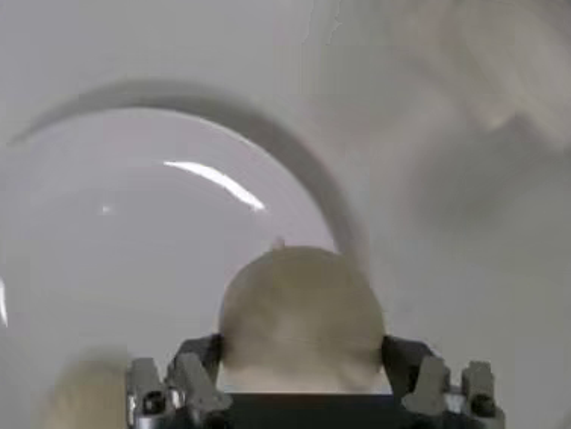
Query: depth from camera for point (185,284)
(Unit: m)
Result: 0.399 m
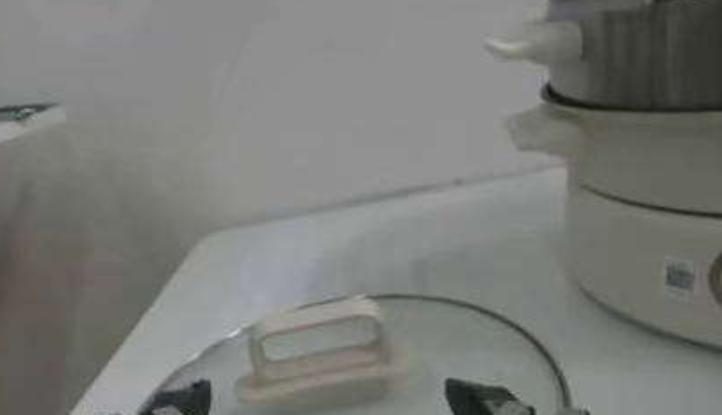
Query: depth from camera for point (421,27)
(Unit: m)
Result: 0.715 m
